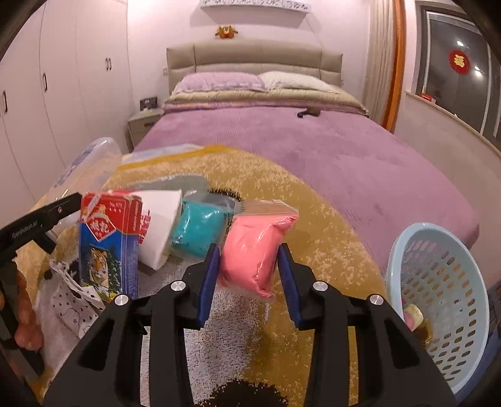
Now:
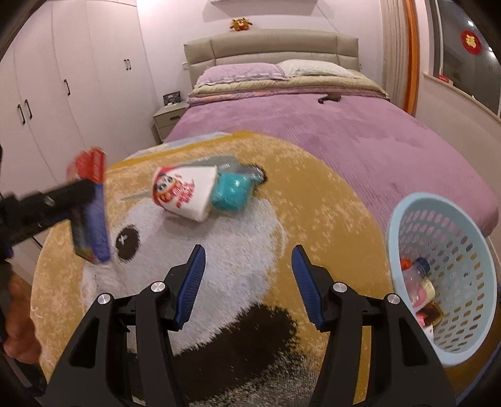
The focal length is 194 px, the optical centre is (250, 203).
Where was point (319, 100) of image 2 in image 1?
[299, 114]
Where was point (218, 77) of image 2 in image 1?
[196, 84]
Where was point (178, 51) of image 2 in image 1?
[160, 55]
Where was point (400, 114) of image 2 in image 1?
[381, 132]
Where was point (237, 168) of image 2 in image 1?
[206, 196]
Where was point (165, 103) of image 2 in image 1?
[141, 108]
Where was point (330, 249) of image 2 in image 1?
hidden
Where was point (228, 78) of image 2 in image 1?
[207, 86]
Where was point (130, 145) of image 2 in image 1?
hidden
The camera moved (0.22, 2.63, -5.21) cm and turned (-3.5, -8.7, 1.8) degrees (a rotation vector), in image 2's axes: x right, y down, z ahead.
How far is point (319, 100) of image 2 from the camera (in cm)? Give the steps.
In image 1: (299, 114)
Lens distortion: too large to triangulate
Depth by eye ≈ 109.6 cm
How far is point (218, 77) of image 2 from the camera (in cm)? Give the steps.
In image 1: (196, 84)
Lens distortion: too large to triangulate
Depth by eye ≈ 130.8 cm
